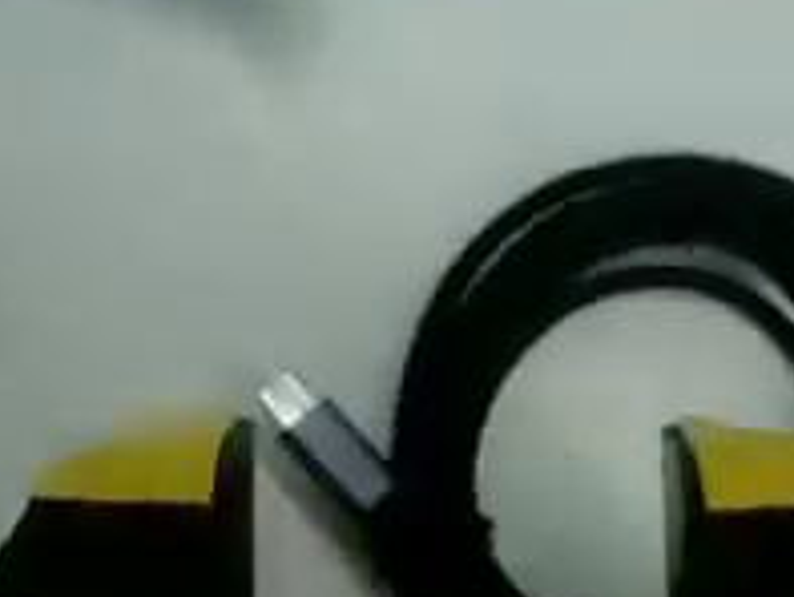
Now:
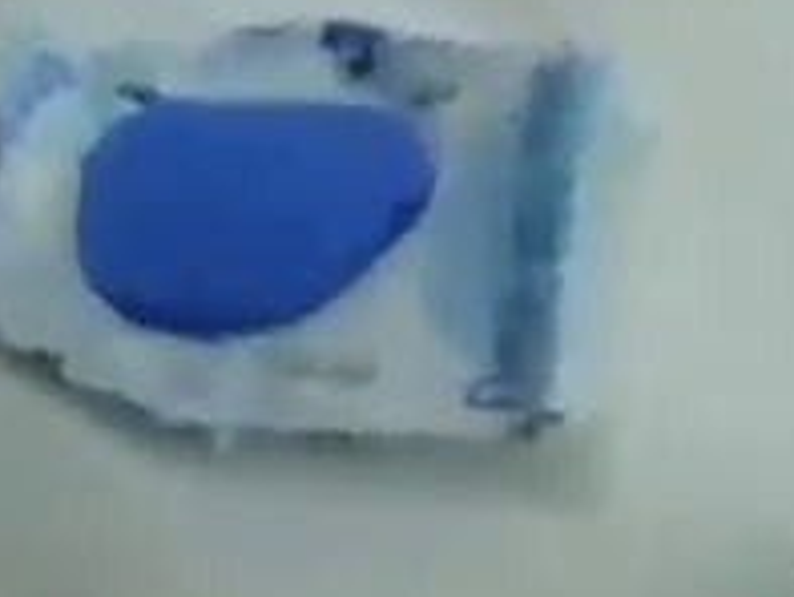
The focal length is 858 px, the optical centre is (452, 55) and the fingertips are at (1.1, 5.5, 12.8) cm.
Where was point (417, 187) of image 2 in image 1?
out of view
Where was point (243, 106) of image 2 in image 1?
out of view
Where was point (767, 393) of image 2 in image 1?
[498, 32]
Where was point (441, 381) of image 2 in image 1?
out of view
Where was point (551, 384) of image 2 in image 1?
out of view
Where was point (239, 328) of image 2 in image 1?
out of view
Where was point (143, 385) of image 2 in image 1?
out of view
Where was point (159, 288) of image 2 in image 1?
out of view
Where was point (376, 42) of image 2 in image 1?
out of view
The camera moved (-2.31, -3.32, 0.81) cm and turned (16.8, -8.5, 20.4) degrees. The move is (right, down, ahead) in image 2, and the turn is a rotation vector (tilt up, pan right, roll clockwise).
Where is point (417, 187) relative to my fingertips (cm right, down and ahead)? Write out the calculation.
Same point in image 1: out of view, so can't triangulate
Estimated depth ≈ 20.8 cm
Right of the camera = (x - centre x) × depth / focal length = (417 - 452) × 20.8 / 858 = -0.8 cm
Down from the camera = (y - centre y) × depth / focal length = (187 - 55) × 20.8 / 858 = 3.2 cm
Offset = (right, down, depth) - fingertips = (-0.8, 3.2, 20.8) - (1.1, 5.5, 12.8) = (-1.9, -2.3, 8.0) cm
Between the fingers? no
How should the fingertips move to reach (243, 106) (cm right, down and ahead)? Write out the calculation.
Same point in image 1: out of view, so can't triangulate
Estimated depth ≈ 24.3 cm
Right of the camera = (x - centre x) × depth / focal length = (243 - 452) × 24.3 / 858 = -5.9 cm
Down from the camera = (y - centre y) × depth / focal length = (106 - 55) × 24.3 / 858 = 1.4 cm
Offset = (right, down, depth) - fingertips = (-5.9, 1.4, 24.3) - (1.1, 5.5, 12.8) = (-7.0, -4.1, 11.5) cm
Between the fingers? no
